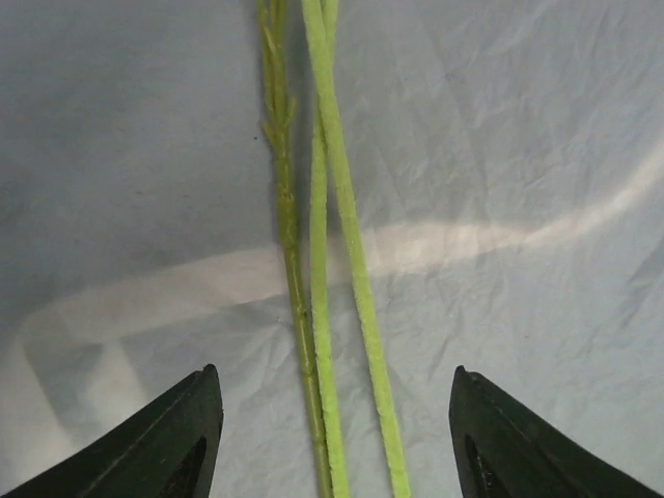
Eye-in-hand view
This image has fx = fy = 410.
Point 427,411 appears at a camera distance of 18 cm.
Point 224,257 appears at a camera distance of 17 cm.
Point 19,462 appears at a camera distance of 18 cm.
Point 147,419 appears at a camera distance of 7 cm.
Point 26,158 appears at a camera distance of 17 cm.
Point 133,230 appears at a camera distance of 17 cm.
